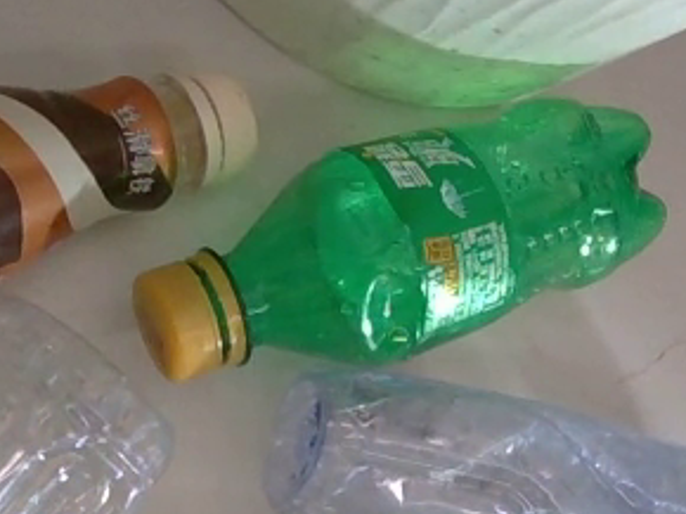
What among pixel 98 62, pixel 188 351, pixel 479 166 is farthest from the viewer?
pixel 98 62

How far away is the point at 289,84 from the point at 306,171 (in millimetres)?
57

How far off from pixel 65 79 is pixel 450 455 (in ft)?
0.500

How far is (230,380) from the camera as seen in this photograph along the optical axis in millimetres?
274

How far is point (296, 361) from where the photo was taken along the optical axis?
284mm

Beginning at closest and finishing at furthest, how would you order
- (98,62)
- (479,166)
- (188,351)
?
1. (188,351)
2. (479,166)
3. (98,62)

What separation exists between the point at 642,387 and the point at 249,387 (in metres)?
0.150

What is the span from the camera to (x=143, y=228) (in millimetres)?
274

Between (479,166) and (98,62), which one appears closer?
(479,166)

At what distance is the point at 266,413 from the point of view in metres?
0.278

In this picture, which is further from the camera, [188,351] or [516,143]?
[516,143]

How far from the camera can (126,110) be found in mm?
240

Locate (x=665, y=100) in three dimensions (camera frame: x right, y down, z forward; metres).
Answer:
(0.128, -0.062, 0.365)

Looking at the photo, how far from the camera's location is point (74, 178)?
22.8 cm

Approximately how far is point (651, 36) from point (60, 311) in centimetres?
18.0

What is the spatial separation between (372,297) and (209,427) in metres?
0.068

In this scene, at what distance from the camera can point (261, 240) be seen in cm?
24.5

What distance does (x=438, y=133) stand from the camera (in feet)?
0.870

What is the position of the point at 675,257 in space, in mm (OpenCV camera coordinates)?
(128, 0, 354)

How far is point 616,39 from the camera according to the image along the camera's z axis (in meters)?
0.253

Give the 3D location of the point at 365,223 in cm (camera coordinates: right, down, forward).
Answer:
(0.6, -0.8, 24.1)

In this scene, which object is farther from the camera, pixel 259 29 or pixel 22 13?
pixel 259 29

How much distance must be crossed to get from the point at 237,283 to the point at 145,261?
4.6 cm
